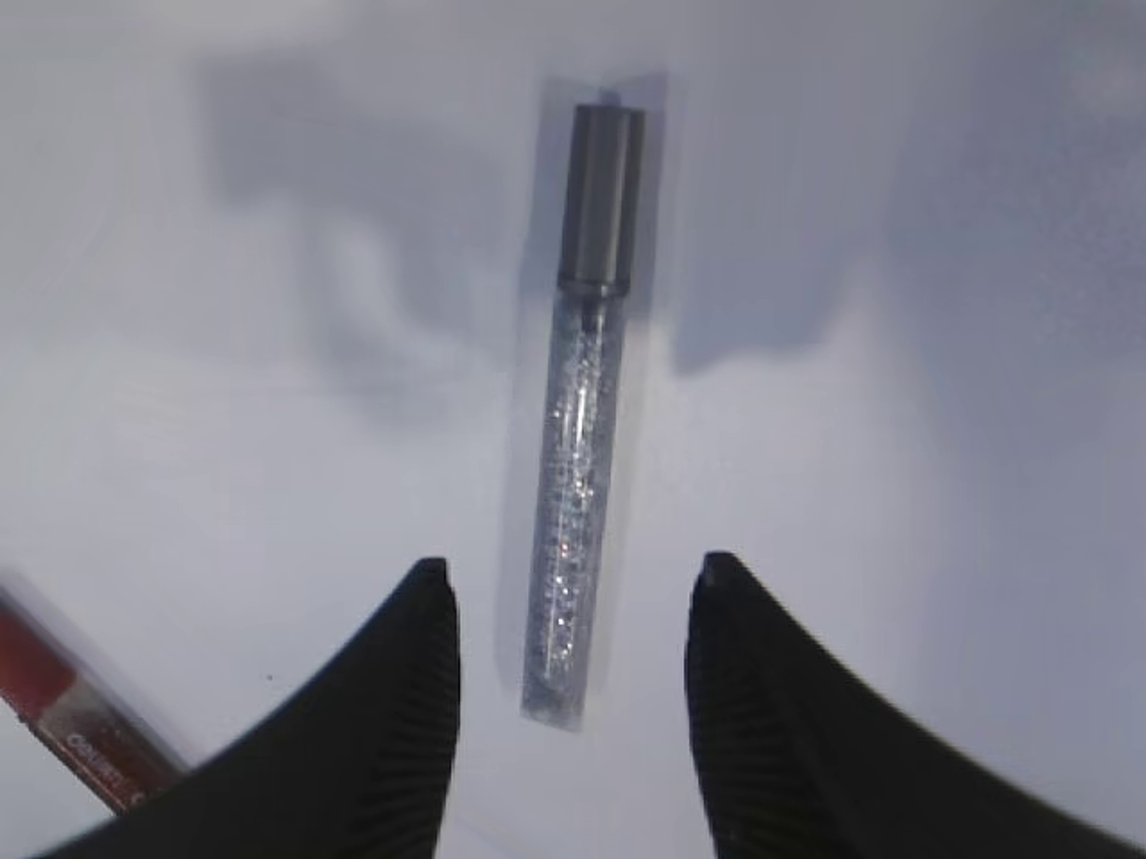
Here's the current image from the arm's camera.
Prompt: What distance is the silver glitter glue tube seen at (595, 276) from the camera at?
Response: about 16.4cm

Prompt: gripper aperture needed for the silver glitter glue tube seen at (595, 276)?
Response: about 1.5cm

